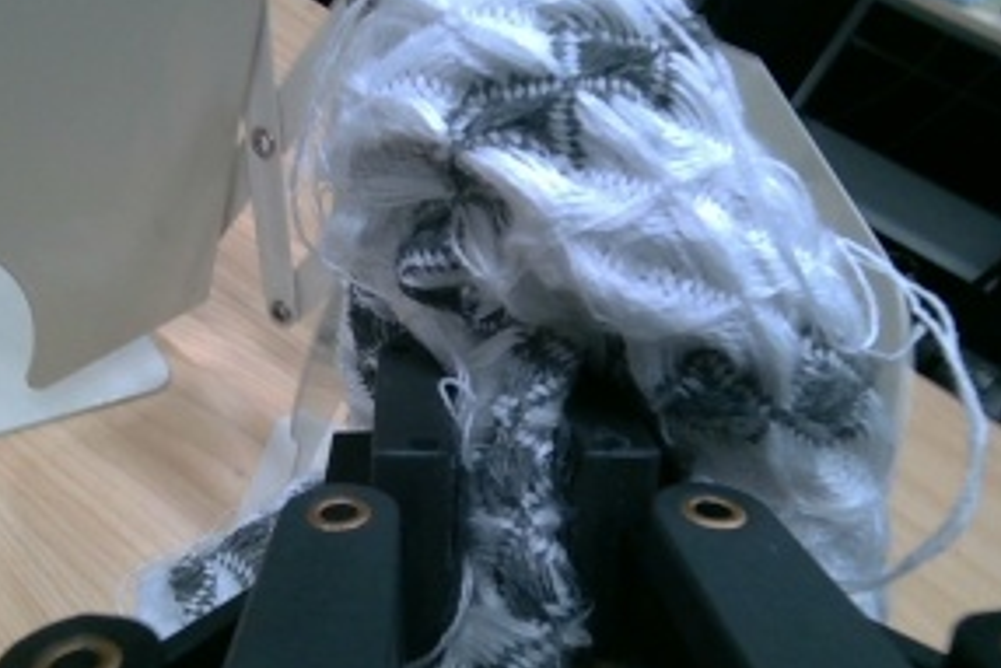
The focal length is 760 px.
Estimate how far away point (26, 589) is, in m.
0.209
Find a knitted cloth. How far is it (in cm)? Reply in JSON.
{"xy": [572, 232], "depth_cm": 7.6}
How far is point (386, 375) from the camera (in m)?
0.088
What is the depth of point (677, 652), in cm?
6.6
